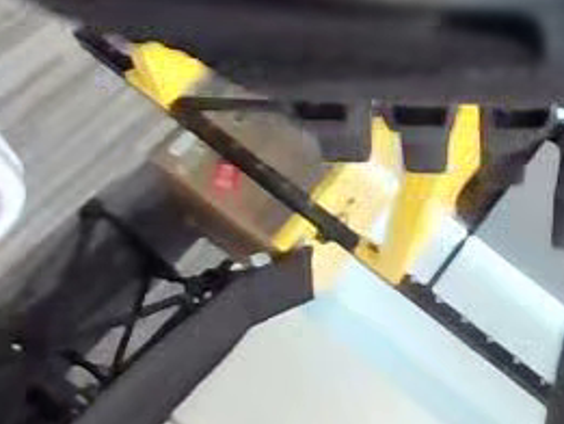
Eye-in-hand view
Between pixel (353,133) and pixel (22,117), the one that comes first in depth is pixel (353,133).
Measured point to point, pixel (532,96) and pixel (119,14) are 3.9 cm apart.
The image puts pixel (199,59) at a depth of 6.9 cm.
Of the two, pixel (428,76) and pixel (98,124), the one nearest the camera is pixel (428,76).
Seen from the camera, pixel (532,96) lies at a depth of 6.4 cm.
